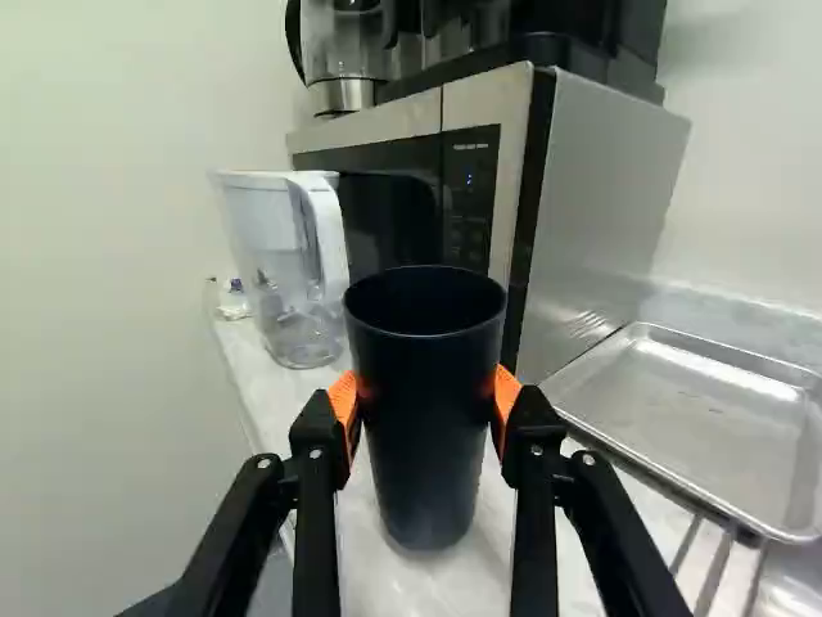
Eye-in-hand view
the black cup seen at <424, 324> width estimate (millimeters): 65
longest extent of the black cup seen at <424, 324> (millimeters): 174
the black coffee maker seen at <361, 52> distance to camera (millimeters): 446
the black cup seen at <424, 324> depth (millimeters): 198
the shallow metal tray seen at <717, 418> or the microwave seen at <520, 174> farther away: shallow metal tray
